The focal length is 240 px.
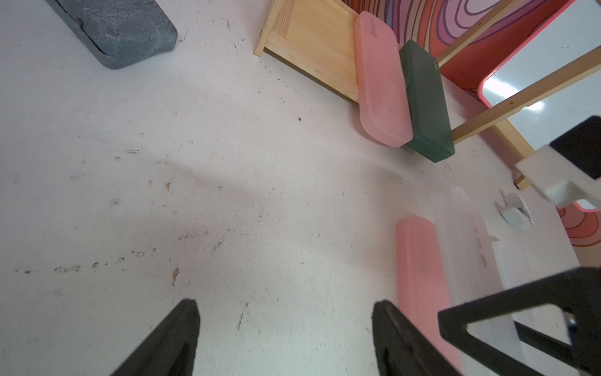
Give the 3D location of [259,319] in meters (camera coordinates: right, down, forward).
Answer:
(-0.032, 0.093, 0.185)

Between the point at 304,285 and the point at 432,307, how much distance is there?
0.485 ft

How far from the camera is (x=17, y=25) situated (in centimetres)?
16.3

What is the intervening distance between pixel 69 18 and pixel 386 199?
0.343 m

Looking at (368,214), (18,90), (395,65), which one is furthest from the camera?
(395,65)

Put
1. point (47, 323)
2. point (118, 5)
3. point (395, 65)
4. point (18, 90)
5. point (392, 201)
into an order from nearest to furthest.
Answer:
point (47, 323) < point (18, 90) < point (118, 5) < point (392, 201) < point (395, 65)

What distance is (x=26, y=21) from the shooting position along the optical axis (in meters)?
0.167

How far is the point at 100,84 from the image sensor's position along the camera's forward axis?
180mm

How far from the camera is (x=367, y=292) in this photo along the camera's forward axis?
24.4 centimetres

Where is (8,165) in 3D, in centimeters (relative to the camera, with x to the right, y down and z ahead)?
(-18.1, -1.3, 13.9)

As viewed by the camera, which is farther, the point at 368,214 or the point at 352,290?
the point at 368,214

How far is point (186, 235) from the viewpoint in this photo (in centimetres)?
17.8

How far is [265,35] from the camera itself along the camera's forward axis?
25.6 centimetres

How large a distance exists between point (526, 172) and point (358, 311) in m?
0.166

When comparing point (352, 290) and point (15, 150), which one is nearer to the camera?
point (15, 150)

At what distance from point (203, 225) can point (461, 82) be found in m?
0.672

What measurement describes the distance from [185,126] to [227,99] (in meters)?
0.053

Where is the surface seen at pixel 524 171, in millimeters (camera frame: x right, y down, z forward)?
(154, -11, 174)

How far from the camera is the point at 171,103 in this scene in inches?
8.09

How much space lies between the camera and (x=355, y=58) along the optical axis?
0.344 meters

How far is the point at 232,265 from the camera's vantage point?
0.187 m

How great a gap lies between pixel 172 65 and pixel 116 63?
46 millimetres

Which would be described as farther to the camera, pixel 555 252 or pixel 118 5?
pixel 555 252
